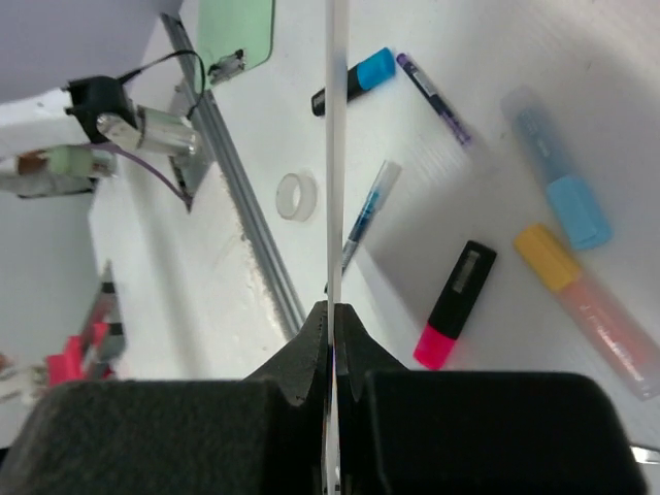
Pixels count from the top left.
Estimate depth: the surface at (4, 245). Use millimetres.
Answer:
2307 millimetres from the camera.
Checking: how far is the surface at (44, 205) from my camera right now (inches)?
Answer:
Roughly 101.1 inches.
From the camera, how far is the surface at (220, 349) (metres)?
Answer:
Approximately 0.572 metres.
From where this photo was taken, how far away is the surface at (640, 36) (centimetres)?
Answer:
Maybe 23.2 centimetres.
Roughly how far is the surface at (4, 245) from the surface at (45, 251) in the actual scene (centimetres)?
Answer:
It comes to 19.9 centimetres.
